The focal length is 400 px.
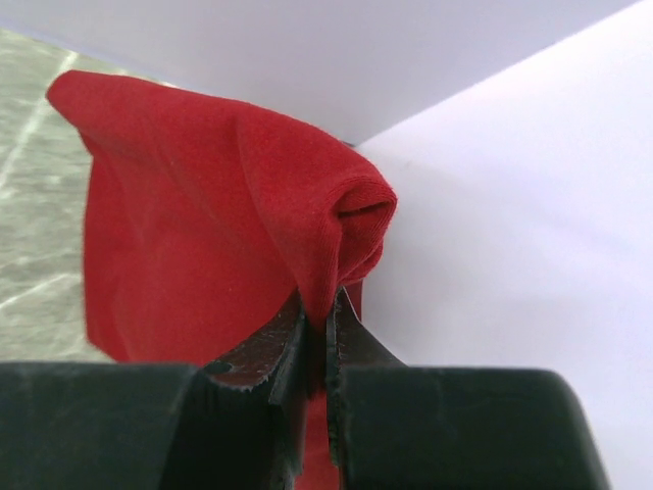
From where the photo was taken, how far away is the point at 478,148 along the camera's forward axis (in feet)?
1.386

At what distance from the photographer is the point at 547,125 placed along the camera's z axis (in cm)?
36.2

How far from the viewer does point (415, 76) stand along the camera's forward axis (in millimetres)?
430

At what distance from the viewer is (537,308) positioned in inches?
13.74

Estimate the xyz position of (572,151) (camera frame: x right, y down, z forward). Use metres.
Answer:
(0.204, -0.078, 0.341)

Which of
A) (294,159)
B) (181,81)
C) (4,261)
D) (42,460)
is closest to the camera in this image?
(42,460)

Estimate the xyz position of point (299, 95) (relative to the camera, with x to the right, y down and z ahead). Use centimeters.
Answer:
(-4.2, -17.5, 47.7)

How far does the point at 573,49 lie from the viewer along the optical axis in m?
0.351

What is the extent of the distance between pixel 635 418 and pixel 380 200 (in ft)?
0.941

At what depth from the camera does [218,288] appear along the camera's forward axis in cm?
17.8

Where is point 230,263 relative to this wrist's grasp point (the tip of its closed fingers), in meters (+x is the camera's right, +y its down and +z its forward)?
(-0.039, -0.009, 0.023)

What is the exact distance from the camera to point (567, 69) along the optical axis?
13.93 inches

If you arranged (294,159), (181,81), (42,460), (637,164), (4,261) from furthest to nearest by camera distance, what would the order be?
(181,81) → (4,261) → (637,164) → (294,159) → (42,460)

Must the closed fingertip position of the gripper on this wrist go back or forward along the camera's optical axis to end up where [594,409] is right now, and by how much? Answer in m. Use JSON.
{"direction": "forward", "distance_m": 0.154}

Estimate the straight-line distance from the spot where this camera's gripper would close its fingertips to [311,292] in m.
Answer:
0.029

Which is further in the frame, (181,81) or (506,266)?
(181,81)

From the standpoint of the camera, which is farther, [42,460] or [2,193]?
[2,193]

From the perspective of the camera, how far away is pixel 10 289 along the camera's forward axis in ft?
1.130

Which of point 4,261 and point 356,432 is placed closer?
point 356,432

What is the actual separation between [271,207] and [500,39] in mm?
342

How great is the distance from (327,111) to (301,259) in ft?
1.403

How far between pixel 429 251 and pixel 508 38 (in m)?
0.225

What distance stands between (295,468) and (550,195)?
0.347 m

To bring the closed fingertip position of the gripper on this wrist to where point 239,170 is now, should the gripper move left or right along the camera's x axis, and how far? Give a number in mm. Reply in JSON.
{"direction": "left", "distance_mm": 31}

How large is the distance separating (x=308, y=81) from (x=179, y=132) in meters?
0.317

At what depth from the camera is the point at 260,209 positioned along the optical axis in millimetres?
138

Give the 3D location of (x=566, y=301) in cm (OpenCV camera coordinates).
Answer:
(19.2, 4.9, 33.0)
